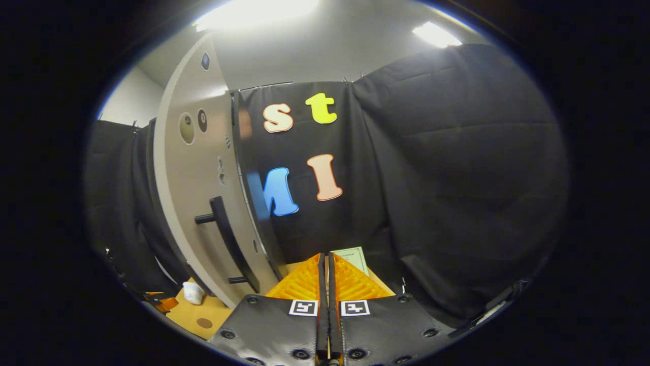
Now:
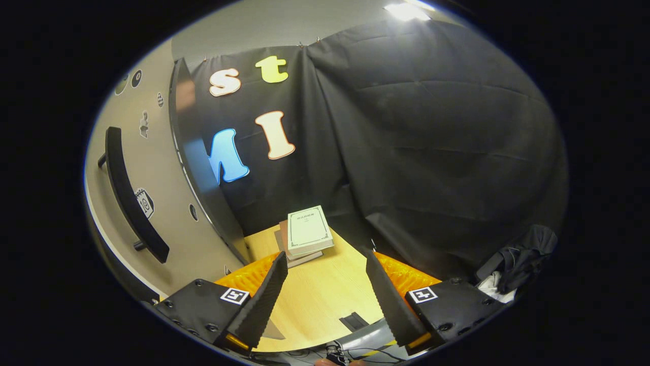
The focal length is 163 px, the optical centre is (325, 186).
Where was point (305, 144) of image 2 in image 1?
[352, 188]
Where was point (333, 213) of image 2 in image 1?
[371, 253]
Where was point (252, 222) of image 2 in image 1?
[296, 254]
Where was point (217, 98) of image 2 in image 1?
[272, 134]
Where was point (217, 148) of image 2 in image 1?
[271, 184]
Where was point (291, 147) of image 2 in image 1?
[339, 191]
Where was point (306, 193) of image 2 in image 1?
[349, 234]
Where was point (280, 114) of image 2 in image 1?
[330, 157]
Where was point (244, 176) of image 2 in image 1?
[293, 212]
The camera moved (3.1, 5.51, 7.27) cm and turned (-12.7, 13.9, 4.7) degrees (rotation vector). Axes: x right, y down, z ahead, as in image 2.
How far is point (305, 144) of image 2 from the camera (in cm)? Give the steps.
Same point in image 1: (352, 188)
Lens distortion: too large to triangulate
Depth ≈ 90.0 cm
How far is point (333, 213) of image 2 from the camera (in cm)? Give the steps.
Same point in image 1: (371, 253)
Lens distortion: too large to triangulate
Depth ≈ 101.8 cm
